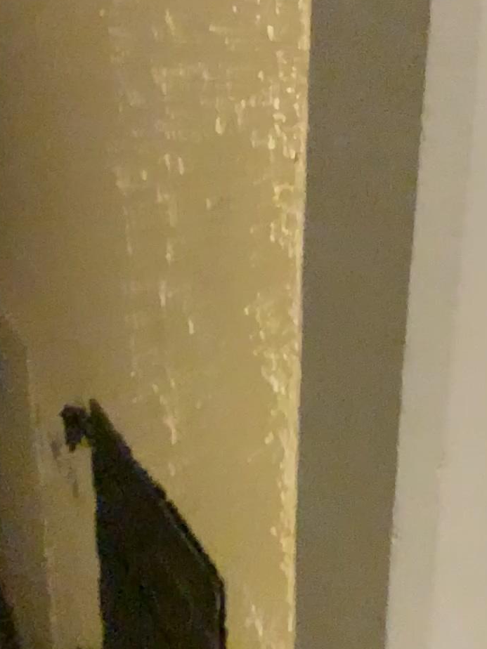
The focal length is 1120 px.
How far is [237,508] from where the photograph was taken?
1290 mm

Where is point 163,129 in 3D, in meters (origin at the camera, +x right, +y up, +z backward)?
(-0.10, 0.23, -1.37)

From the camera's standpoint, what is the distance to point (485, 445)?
89cm

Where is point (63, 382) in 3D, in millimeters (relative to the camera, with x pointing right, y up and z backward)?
(-362, -117, -2248)

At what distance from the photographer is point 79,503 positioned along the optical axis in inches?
86.0

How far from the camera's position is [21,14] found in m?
2.05

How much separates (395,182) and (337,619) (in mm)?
419

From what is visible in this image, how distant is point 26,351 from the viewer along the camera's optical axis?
2706 mm

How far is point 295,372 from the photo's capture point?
3.54ft

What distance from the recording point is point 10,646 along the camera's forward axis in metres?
3.77

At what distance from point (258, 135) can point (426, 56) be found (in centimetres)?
33

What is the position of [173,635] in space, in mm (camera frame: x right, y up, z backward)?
(-104, -466, -1649)

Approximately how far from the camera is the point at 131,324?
1.65m

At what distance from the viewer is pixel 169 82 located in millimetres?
1324
